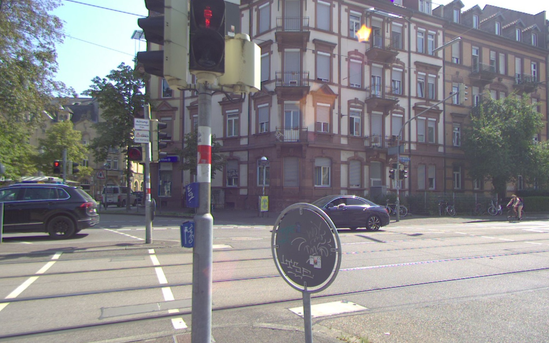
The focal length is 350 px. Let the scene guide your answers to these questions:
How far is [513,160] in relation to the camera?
25.1 meters

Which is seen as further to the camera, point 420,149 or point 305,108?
point 420,149

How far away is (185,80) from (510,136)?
2919 centimetres

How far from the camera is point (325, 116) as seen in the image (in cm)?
2514

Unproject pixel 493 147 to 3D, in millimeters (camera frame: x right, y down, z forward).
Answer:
(15616, -1666, 24263)

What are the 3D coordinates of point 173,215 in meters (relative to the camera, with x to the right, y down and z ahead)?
(-6.38, 2.65, 21.94)

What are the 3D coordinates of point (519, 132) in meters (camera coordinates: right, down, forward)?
(18.09, -2.79, 25.03)

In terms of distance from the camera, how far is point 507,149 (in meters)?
25.9

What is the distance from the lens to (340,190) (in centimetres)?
2539

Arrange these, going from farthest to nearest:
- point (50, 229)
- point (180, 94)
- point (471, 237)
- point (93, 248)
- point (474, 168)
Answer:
point (474, 168)
point (471, 237)
point (50, 229)
point (93, 248)
point (180, 94)

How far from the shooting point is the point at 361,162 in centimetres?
2618

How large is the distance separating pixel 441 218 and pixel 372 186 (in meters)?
5.79

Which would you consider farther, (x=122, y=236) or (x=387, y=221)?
(x=387, y=221)

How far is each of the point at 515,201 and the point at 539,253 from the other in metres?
14.2

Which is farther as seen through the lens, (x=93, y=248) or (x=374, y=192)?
(x=374, y=192)

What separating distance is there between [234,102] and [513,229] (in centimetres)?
1533

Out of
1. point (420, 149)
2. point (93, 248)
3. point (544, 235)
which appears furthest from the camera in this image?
point (420, 149)

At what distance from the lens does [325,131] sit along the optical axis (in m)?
25.1

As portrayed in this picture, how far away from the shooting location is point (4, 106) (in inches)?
654

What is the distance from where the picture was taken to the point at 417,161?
2850 cm

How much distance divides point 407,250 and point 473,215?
16170 millimetres

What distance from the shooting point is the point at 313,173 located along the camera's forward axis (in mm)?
25371

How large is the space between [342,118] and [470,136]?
9.72m
